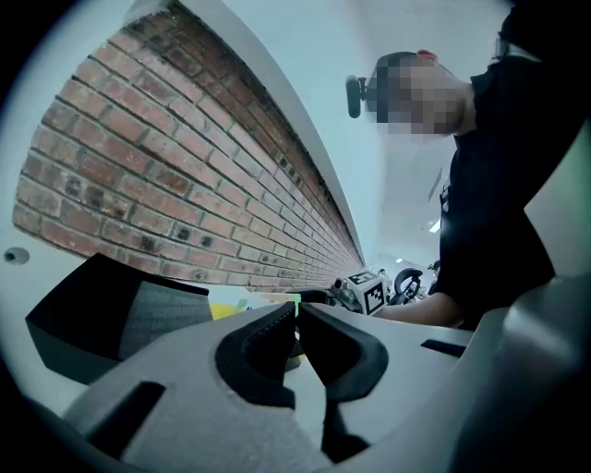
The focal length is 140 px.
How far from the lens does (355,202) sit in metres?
1.094

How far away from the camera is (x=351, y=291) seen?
24.6 centimetres

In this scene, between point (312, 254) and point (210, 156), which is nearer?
point (210, 156)

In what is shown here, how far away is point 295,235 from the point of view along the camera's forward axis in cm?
77.9

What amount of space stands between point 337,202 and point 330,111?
61.5 centimetres

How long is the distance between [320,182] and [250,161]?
517 millimetres

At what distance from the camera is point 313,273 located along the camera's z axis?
3.778 ft

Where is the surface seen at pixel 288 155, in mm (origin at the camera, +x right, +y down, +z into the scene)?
(-30, -351, 564)

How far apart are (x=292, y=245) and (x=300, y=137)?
54.1 centimetres

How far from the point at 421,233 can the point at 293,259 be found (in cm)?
455.5

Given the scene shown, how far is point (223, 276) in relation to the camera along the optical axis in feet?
1.578

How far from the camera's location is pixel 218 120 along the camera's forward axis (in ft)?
1.009

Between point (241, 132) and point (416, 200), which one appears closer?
point (241, 132)

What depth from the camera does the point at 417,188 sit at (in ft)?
7.677

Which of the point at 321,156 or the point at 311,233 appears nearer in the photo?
the point at 321,156

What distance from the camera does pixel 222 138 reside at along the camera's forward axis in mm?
337

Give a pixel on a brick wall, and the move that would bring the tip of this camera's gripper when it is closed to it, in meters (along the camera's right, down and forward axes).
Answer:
(185, 166), offset (-0.299, -0.235, 0.180)

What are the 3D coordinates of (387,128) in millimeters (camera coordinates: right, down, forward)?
(1439, -1667, 1624)
